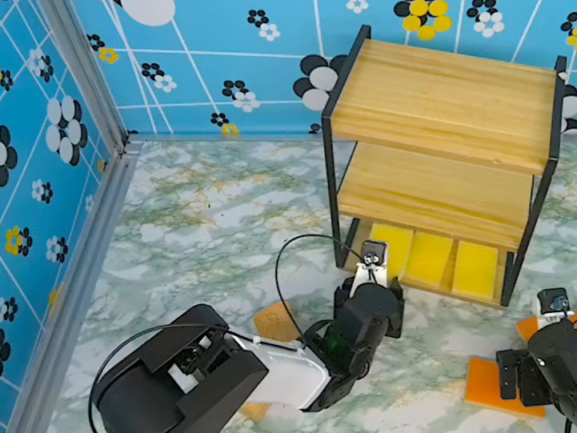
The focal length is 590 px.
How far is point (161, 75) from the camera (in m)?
1.16
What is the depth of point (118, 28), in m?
1.07
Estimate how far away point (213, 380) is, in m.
0.49
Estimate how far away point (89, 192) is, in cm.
117.0
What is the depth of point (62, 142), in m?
1.07
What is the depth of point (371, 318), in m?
0.71
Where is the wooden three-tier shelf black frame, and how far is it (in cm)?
(419, 141), 75.2 cm
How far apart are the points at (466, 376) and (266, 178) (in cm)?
53.7
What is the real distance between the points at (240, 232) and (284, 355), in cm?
50.8
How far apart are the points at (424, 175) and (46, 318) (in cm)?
69.6
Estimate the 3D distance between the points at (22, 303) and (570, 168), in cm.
101.4
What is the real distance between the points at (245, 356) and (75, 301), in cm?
64.3
